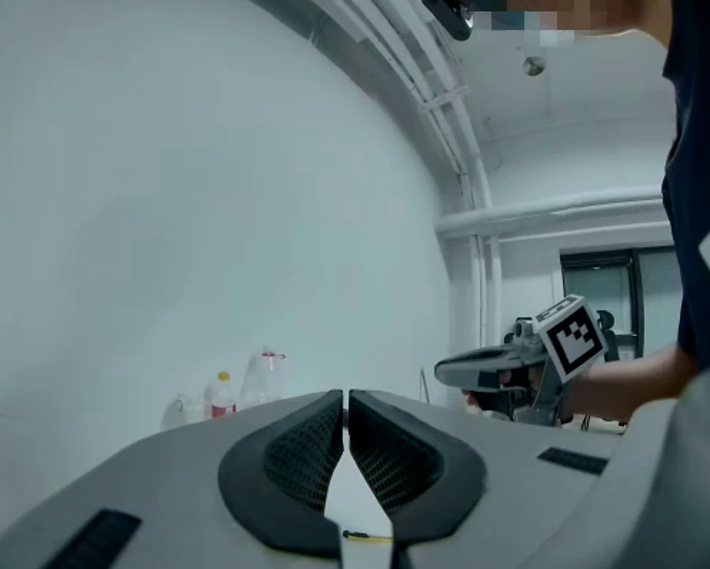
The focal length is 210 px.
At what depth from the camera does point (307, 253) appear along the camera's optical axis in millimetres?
788

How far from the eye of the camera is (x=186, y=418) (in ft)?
1.214

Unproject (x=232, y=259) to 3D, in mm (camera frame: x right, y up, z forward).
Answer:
(-342, 70, 547)

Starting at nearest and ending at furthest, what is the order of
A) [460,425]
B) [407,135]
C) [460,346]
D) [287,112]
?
[460,425] < [287,112] < [407,135] < [460,346]

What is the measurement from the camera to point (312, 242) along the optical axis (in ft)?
2.661

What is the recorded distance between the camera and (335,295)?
0.895 meters

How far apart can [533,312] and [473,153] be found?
6.744 feet

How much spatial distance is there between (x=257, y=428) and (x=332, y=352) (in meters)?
0.821

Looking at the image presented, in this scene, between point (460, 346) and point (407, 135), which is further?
point (460, 346)

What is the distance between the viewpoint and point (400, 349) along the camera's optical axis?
1.343m

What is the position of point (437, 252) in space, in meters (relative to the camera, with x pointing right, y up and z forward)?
(0.906, 0.351, 2.270)

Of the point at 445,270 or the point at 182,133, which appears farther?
the point at 445,270

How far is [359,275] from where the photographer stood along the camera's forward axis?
3.459 feet

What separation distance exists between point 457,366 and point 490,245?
8.868ft

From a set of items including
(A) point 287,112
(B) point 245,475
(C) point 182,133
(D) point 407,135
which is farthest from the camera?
(D) point 407,135

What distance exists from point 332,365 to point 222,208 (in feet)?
2.268

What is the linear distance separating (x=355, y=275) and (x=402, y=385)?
83.9 cm

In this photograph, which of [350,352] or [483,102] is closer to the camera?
[350,352]

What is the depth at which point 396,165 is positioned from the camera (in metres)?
1.576

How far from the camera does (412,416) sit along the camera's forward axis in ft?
0.252

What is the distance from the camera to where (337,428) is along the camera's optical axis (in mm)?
95

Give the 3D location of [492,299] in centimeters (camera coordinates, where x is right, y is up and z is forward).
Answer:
(157.4, -17.1, 225.6)

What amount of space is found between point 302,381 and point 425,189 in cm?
216.2
